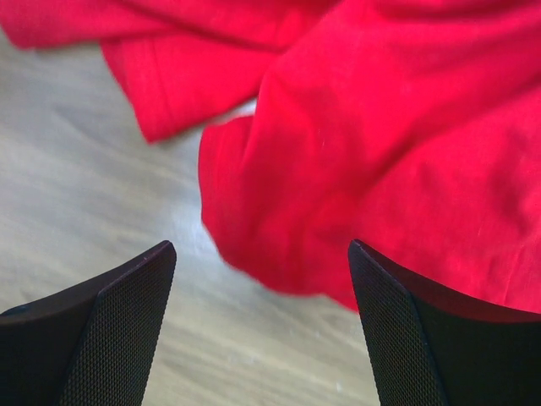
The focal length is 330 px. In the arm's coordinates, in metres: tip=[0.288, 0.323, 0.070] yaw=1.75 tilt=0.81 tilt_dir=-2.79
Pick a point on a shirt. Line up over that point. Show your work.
Shirt: pixel (372, 144)
Where the gripper would land: (272, 235)
Error right in the image ≈ 0.050 m
Error up in the image ≈ 0.047 m
Image right, in the arm's axes = (cos(yaw), sin(yaw)) = (cos(1.75), sin(1.75)) = (-0.178, 0.984)
Image up, in the arm's axes = (-sin(yaw), cos(yaw)) = (-0.984, -0.178)
Move = error right × image right + error up × image up = 0.050 × (-0.178, 0.984) + 0.047 × (-0.984, -0.178) = (-0.055, 0.041) m
Goal = tip + move = (0.288, 0.323) + (-0.055, 0.041) = (0.233, 0.364) m
Length of the move = √((-0.055)² + 0.041²) = 0.069 m
Already lined up (within 0.02 m)? 0.069 ≥ 0.02, so no
